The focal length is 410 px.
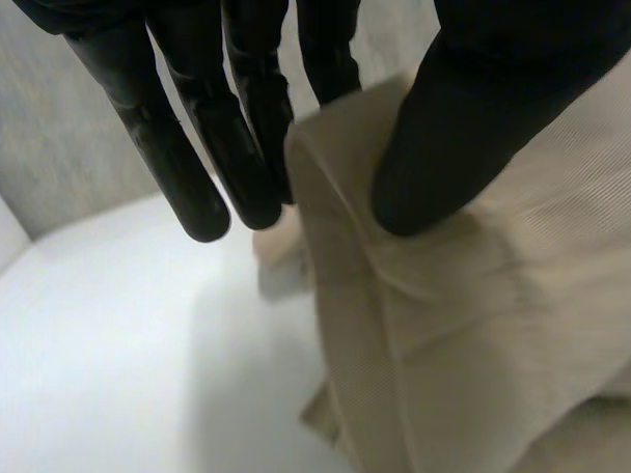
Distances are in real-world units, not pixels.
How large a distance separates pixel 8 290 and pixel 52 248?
10.0cm

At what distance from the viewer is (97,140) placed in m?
0.579

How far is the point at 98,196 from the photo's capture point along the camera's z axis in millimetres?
611

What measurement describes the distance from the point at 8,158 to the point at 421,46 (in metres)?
0.625

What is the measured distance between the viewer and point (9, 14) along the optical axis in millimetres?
502

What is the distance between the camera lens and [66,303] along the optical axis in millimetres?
369

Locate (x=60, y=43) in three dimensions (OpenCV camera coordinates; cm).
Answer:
(-33.2, -25.2, 52.5)

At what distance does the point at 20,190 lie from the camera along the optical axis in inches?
22.97

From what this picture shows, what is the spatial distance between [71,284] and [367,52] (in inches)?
19.88

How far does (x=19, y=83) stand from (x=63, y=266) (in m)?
0.268

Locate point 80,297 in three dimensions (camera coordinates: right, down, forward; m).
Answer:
(-0.216, 0.056, 0.372)

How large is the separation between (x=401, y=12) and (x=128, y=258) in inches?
20.16

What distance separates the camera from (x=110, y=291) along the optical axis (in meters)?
0.361

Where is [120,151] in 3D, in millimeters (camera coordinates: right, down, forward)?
(-284, -124, 592)

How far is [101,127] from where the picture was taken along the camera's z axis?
1.882ft

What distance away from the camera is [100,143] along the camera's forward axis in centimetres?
58.2

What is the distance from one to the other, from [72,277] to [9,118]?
11.33 inches

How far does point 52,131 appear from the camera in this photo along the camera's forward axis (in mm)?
562
